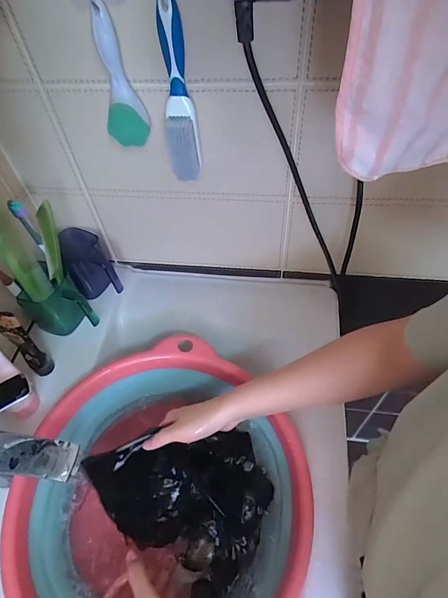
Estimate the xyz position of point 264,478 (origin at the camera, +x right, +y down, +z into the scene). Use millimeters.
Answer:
(53, 238, 490)

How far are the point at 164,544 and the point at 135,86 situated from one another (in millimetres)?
549

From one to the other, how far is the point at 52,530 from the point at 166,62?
0.56 metres

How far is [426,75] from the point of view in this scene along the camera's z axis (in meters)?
0.21

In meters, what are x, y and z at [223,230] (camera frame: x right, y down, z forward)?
(-0.001, -0.110, 0.579)

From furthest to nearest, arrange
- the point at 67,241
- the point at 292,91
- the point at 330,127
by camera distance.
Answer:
1. the point at 67,241
2. the point at 330,127
3. the point at 292,91

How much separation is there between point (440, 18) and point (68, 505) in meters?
0.60

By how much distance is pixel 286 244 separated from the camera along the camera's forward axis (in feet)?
1.93

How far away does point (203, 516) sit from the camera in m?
0.46

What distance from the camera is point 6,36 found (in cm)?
38.8

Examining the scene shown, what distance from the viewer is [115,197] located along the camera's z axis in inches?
21.58

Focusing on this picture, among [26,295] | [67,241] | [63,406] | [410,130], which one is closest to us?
[410,130]

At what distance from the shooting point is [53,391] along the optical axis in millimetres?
560

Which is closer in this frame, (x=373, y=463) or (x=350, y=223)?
(x=373, y=463)

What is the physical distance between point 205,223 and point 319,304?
0.773 ft

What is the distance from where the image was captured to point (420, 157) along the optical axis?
11.01 inches

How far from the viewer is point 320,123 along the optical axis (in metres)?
0.43

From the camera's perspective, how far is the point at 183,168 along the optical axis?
455mm

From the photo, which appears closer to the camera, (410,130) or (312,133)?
(410,130)

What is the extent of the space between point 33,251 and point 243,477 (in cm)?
44.4

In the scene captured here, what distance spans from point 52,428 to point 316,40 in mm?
535

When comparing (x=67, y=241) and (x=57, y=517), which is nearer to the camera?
(x=57, y=517)

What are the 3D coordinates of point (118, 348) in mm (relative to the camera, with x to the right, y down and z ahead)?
(-179, 83, 619)
